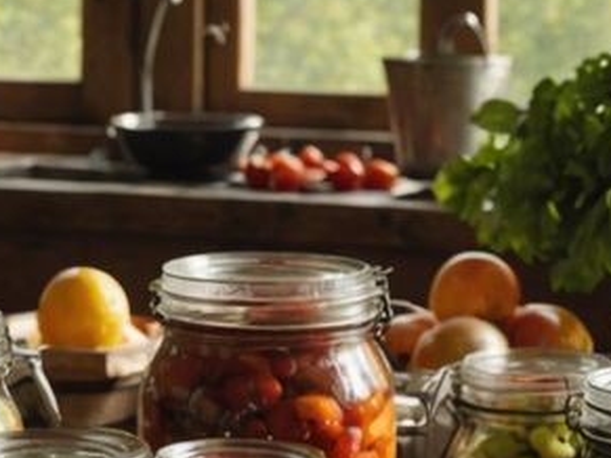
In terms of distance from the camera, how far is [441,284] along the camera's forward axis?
6.84ft

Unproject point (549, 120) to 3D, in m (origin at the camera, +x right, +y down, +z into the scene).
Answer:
(0.19, -0.08, 1.96)

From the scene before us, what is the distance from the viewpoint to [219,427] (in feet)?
4.80

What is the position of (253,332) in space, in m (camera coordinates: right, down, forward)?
(-0.03, 0.06, 1.46)

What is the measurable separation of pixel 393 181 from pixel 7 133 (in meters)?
0.87

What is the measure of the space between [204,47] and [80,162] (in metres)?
0.30

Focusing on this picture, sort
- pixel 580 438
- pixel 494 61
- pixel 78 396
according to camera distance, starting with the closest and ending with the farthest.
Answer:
pixel 580 438 < pixel 78 396 < pixel 494 61

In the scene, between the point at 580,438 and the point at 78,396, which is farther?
the point at 78,396

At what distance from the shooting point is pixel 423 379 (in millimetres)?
1857

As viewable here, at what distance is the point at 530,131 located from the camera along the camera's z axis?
1973 mm

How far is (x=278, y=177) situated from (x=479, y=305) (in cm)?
138

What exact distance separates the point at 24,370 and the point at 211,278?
0.20 meters

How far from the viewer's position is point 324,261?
1.59 metres

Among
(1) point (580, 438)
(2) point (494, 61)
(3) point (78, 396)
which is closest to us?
(1) point (580, 438)

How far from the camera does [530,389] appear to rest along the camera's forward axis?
59.0 inches

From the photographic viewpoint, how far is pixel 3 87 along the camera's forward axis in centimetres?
410

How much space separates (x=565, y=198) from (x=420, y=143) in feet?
4.92

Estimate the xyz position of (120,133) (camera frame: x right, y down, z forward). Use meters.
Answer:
(-0.26, -0.13, 3.55)

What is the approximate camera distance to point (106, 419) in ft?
6.97

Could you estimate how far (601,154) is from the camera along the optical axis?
1.90 m

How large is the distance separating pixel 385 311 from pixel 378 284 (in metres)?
0.04

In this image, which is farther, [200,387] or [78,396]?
[78,396]
